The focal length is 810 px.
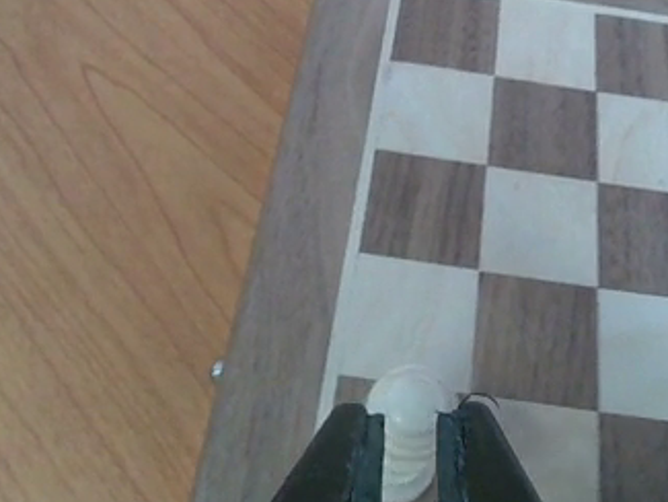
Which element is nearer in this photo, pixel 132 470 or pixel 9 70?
pixel 132 470

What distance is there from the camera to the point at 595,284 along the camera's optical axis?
7.72 inches

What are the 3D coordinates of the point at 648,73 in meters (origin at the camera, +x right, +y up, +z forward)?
(0.092, 0.052, 0.226)

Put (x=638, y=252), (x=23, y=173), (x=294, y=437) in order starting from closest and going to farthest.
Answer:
(x=294, y=437) → (x=638, y=252) → (x=23, y=173)

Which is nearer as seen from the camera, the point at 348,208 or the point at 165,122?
the point at 348,208

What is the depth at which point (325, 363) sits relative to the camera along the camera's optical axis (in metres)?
0.187

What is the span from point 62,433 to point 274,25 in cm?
13.9

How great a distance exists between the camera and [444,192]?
0.207m

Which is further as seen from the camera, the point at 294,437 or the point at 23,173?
the point at 23,173

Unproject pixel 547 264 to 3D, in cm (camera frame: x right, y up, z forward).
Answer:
(5.3, -0.3, 19.8)

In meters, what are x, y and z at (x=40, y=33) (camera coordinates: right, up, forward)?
(-0.093, 0.069, 0.258)

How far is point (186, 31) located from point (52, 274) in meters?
0.090

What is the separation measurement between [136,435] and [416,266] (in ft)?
0.258

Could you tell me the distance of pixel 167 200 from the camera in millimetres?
233

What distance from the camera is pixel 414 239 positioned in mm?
201

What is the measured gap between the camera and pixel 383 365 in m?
0.187

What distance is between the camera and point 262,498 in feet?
0.571

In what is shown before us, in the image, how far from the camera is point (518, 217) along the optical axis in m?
0.204

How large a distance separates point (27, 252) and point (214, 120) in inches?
2.52

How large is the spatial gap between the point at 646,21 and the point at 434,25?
66 mm

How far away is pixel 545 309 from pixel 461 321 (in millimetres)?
21

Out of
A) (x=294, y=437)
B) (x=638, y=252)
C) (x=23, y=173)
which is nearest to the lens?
(x=294, y=437)

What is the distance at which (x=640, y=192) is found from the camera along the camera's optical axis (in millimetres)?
208
